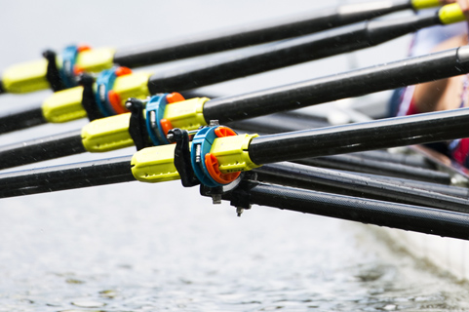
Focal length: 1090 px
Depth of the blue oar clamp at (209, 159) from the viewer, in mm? 1840
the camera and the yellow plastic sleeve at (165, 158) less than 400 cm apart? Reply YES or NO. YES
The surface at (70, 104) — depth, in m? 2.54
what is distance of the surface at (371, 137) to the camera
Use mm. 1737
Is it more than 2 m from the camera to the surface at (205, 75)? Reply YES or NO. YES
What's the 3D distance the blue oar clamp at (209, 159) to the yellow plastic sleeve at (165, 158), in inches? 4
